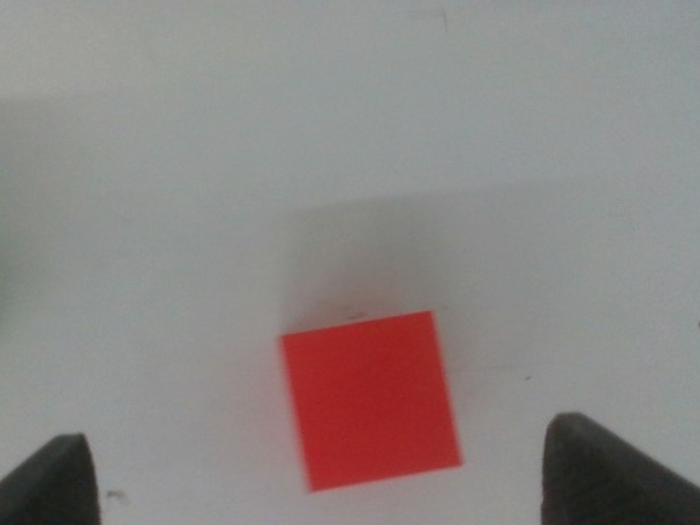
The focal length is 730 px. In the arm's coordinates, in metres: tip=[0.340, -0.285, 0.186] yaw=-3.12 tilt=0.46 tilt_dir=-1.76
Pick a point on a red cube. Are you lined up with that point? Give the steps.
Red cube: pixel (370, 399)
Where the gripper would land: (278, 411)
Offset right in the image ≈ 0.026 m
Offset up in the image ≈ 0.007 m
Image right, in the arm's axes = (cos(yaw), sin(yaw)) = (cos(-3.12), sin(-3.12)) = (-1.000, -0.022)
Image up, in the arm's axes = (-sin(yaw), cos(yaw)) = (0.022, -1.000)
Move = offset right · image right + offset up · image up = 0.026 · (-1.000, -0.022) + 0.007 · (0.022, -1.000) = (-0.026, -0.008) m
Target = tip + move = (0.340, -0.285) + (-0.026, -0.008) = (0.314, -0.293) m
Length of the move = √((-0.026)² + (-0.008)²) = 0.027 m
Lined up (within 0.02 m)? 0.027 ≥ 0.02, so no
